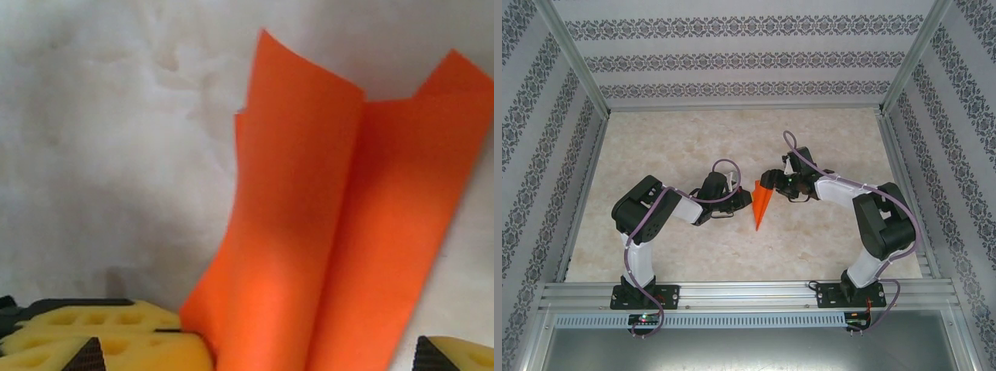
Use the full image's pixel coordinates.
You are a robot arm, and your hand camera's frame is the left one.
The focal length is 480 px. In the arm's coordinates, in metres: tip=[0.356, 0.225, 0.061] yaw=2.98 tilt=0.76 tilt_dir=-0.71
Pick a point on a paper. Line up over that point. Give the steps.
Paper: pixel (354, 223)
Where the gripper would land: (363, 301)
Error right in the picture: about -0.002 m
Error up in the picture: about 0.021 m
Picture right, in the arm's axes = (cos(yaw), sin(yaw)) = (cos(2.98), sin(2.98)) = (-0.987, 0.161)
Picture up, in the arm's axes = (-sin(yaw), cos(yaw)) = (-0.161, -0.987)
Move = error right * picture right + error up * picture up = -0.002 * (-0.987, 0.161) + 0.021 * (-0.161, -0.987) = (-0.001, -0.021) m
Goal = tip + move = (0.356, 0.225) + (-0.001, -0.021) = (0.355, 0.204) m
Distance to move = sqrt((-0.001)^2 + (-0.021)^2) = 0.021 m
Lined up before moving (within 0.02 m)? 0.021 >= 0.02, so no
